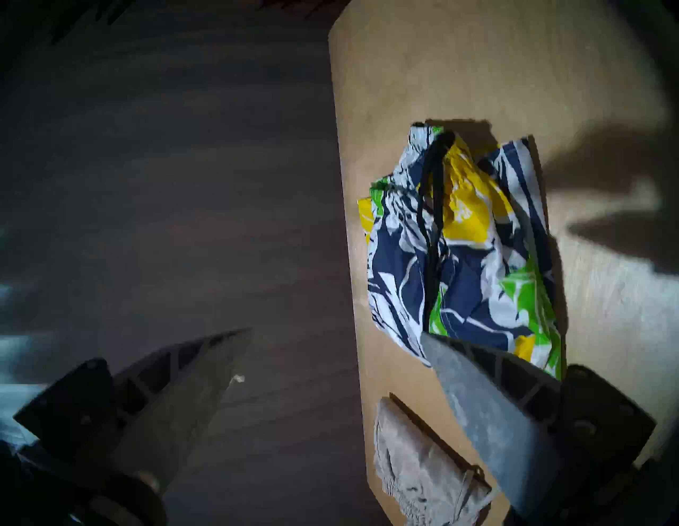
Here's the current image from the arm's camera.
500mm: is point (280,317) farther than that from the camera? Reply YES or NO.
YES.

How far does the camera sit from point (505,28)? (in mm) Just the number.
159

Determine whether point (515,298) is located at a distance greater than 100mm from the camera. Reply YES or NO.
YES.

